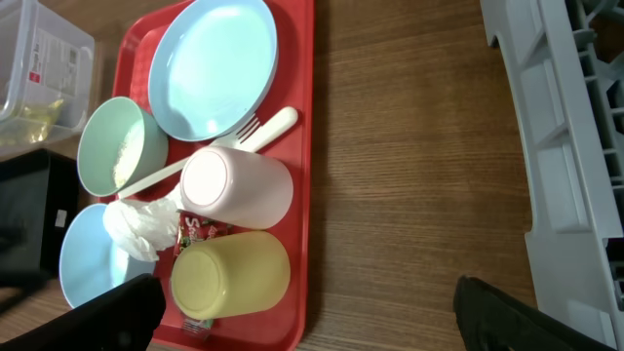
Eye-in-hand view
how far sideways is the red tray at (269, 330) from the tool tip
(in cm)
3.8 cm to the left
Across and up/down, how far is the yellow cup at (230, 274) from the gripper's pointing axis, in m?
0.058 m to the left; 0.090 m down
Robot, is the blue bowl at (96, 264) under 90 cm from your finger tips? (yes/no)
yes
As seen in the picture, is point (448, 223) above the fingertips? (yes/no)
yes
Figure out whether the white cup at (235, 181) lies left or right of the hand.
left
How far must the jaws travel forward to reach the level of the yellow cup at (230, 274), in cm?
~10.7 cm
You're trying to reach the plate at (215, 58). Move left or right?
left
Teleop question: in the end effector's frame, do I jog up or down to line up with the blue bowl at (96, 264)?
down
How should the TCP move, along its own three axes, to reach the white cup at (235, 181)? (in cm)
5.6 cm to the left; 3.3 cm down; 14.4 cm forward
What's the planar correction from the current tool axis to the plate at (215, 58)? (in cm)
11.5 cm to the left; 4.1 cm up
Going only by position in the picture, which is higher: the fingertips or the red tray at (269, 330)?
the fingertips
